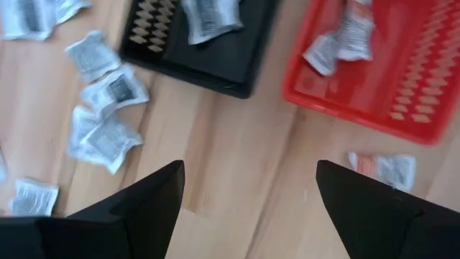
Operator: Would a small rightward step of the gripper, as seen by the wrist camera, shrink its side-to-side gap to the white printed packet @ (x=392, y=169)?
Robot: Yes.
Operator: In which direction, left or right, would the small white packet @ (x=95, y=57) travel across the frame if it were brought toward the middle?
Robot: Right.
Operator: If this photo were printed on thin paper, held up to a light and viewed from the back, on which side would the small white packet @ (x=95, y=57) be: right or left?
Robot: Right.
